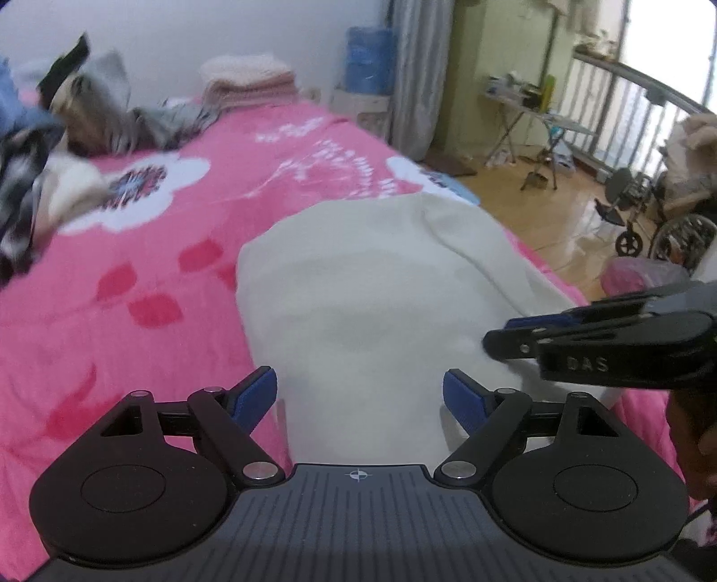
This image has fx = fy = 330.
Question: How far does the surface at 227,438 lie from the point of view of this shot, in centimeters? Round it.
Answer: Approximately 7 cm.

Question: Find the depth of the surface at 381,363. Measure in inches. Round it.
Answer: Approximately 7 in.

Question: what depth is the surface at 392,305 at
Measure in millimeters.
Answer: Approximately 201 mm.

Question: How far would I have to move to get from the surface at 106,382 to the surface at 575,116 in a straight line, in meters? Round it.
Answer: Approximately 3.37 m.

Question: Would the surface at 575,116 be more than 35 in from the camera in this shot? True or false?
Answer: True.

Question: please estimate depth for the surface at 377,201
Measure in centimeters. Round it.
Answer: Approximately 29 cm.

